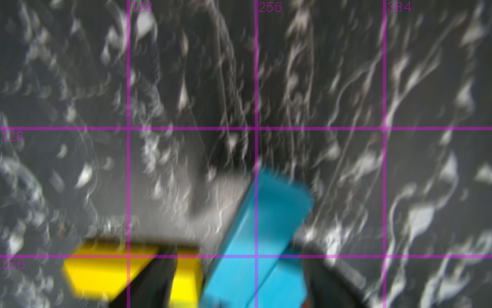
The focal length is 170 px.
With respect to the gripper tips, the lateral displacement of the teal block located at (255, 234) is 0.8 cm right.
